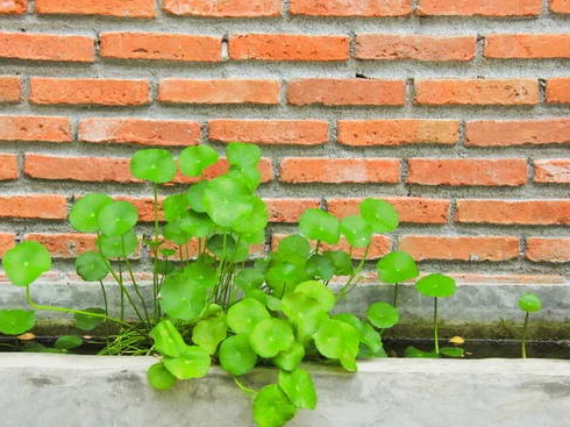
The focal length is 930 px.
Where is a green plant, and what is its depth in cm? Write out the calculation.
Location: (528, 308)
Edges: (522, 357), (531, 292)
Apparent size = √((531 − 522)² + (357 − 292)²) = 66 px
Actual size ≈ 7.8 cm
Distance = focal length × actual size / apparent size = 930 × 7.8 / 66 = 109.9 cm
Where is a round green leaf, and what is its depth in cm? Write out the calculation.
Location: (26, 263)
Edges: (7, 275), (47, 250)
Apparent size = √((47 − 7)² + (275 − 250)²) = 47 px
Actual size ≈ 5.1 cm
Distance = focal length × actual size / apparent size = 930 × 5.1 / 47 = 100.9 cm
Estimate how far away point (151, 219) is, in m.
1.218
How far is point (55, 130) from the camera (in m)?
1.200
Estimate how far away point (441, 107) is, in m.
1.210
